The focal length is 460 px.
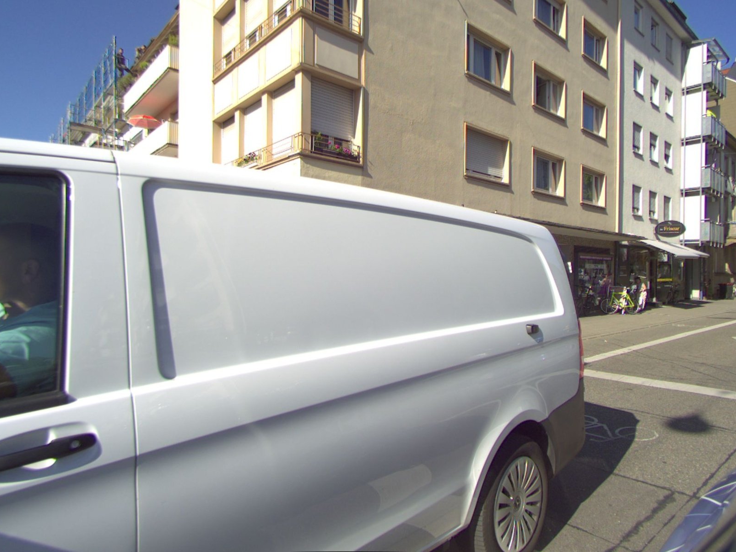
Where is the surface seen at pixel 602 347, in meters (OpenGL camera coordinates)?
(4.91, -1.45, -9.81)

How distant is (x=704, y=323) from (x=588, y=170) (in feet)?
22.8

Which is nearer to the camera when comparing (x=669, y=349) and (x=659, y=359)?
(x=659, y=359)

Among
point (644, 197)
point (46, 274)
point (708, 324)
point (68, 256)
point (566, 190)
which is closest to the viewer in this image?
point (68, 256)

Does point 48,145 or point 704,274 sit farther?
point 704,274

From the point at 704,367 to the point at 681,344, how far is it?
300cm

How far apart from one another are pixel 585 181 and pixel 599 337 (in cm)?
882

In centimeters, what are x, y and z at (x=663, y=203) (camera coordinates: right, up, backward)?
(1492, 358, -2377)

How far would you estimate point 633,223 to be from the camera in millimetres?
21070

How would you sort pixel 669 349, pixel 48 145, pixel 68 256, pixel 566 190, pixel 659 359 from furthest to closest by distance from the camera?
1. pixel 566 190
2. pixel 669 349
3. pixel 659 359
4. pixel 68 256
5. pixel 48 145

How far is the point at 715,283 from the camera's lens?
101 feet

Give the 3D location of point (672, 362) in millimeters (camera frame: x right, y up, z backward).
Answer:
(5232, -1437, -8112)

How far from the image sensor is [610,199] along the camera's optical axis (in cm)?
1934

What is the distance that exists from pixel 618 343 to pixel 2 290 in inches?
452

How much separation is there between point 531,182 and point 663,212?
42.8ft

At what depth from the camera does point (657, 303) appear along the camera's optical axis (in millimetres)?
22836

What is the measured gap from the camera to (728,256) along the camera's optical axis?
32.7 m

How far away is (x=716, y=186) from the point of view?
2548cm

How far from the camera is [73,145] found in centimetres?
117

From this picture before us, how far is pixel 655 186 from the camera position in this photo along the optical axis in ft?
75.4

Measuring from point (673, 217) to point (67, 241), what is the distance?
29626mm

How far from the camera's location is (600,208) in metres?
18.8

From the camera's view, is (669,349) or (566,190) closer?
(669,349)
